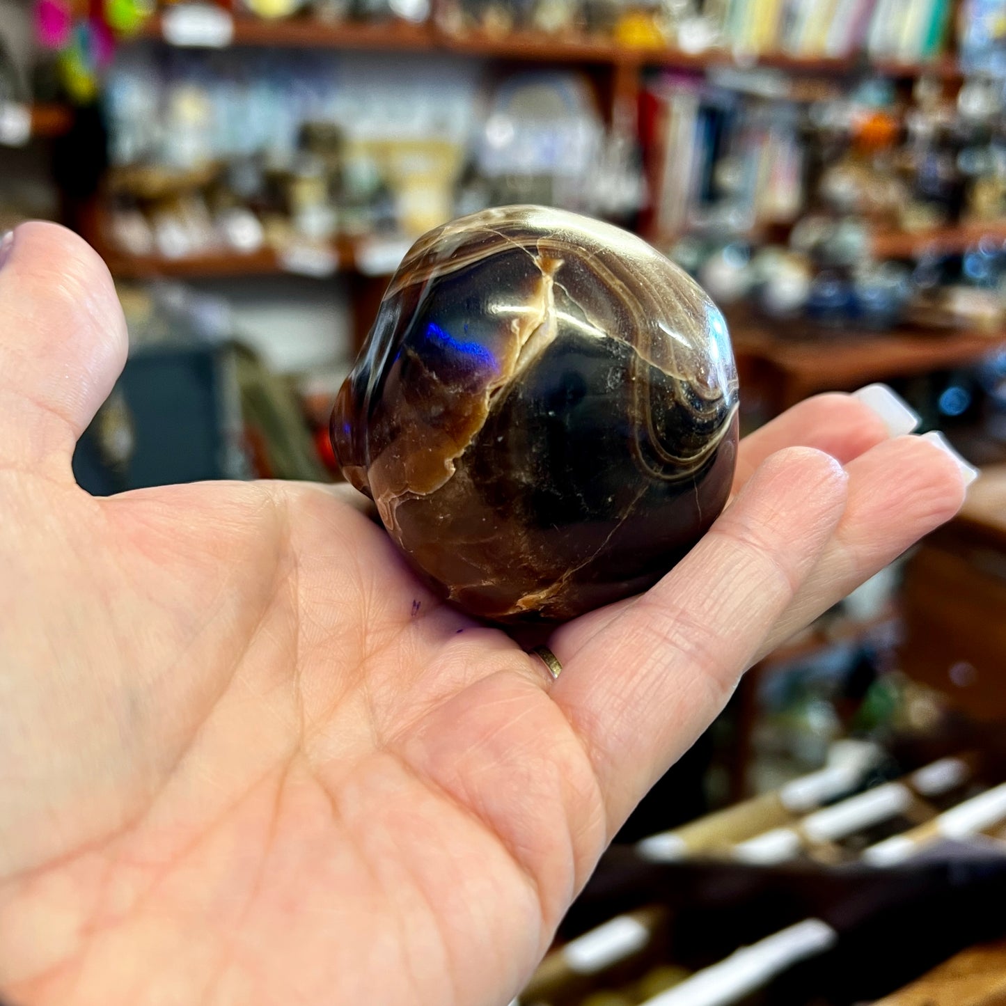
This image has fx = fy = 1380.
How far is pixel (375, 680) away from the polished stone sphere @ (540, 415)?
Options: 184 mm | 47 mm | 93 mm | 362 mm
47 mm

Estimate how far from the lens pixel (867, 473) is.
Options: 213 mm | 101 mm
213 mm

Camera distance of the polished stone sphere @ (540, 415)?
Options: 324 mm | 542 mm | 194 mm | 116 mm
194 mm

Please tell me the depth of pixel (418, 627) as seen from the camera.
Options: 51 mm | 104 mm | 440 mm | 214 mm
214 mm

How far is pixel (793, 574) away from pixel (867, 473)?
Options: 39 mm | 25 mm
25 mm

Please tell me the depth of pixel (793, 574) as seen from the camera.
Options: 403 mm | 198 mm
198 mm

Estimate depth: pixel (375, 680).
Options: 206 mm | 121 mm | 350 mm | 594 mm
206 mm

